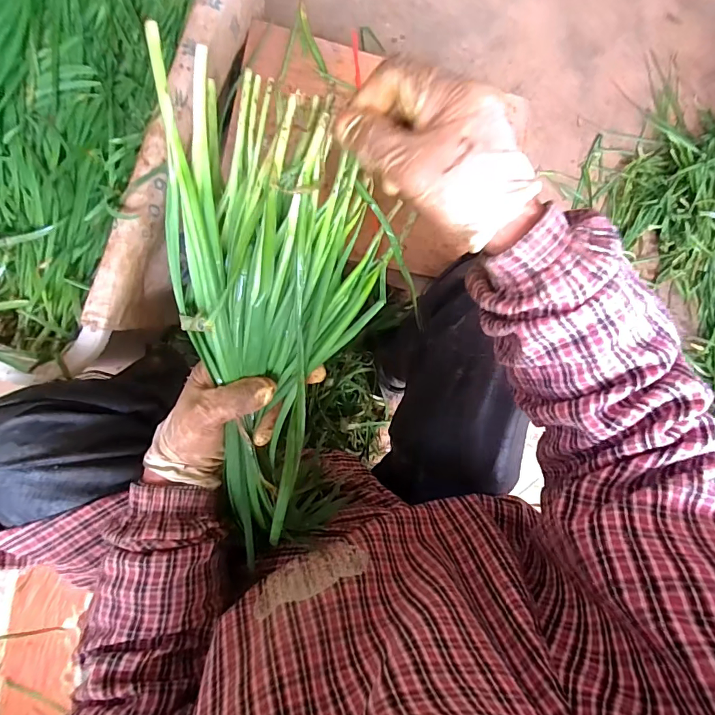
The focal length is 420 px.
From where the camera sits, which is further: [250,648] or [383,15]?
[383,15]

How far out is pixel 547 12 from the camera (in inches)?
35.33

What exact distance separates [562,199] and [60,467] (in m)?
0.978

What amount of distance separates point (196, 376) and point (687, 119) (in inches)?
46.28

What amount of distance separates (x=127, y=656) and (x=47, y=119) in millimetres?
580

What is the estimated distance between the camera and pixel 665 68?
936 mm

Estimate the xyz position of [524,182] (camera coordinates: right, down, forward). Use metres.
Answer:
(0.097, -0.102, 0.247)

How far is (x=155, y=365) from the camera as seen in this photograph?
0.551 metres

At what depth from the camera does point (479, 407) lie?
44.2cm

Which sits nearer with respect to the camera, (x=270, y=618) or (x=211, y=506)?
(x=270, y=618)

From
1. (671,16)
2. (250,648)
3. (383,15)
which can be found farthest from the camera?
(671,16)

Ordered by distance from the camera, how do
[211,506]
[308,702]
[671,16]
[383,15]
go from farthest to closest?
[671,16] → [383,15] → [211,506] → [308,702]

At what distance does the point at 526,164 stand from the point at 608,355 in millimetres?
127

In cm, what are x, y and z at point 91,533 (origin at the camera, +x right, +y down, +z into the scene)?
(-23.6, 15.5, 37.4)

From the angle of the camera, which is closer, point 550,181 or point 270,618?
point 270,618

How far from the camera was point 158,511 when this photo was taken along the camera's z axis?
12.86 inches

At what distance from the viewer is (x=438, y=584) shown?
0.966 ft

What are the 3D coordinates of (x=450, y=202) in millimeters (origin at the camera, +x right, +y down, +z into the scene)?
(55, -92, 250)

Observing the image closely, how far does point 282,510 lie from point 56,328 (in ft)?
1.189

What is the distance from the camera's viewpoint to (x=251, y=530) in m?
0.362

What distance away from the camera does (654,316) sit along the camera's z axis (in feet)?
0.898

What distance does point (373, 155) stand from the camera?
0.841 feet

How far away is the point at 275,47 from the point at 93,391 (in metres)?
0.509
